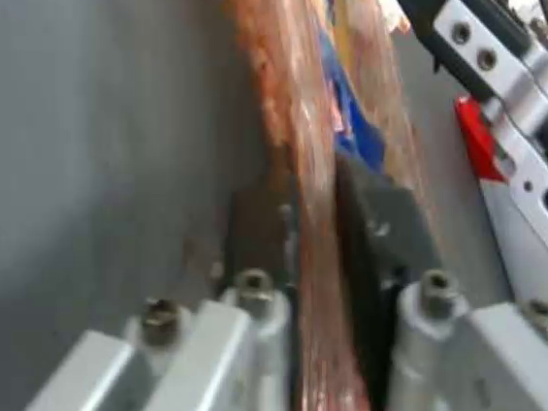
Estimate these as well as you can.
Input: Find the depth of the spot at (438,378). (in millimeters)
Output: 89 mm
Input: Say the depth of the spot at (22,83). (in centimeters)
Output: 10.7 cm
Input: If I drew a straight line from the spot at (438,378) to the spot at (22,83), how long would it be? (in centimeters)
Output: 10.1 cm
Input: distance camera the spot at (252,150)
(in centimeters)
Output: 17.0 cm
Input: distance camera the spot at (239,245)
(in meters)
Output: 0.108 m
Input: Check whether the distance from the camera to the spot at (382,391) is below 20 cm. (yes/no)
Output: yes
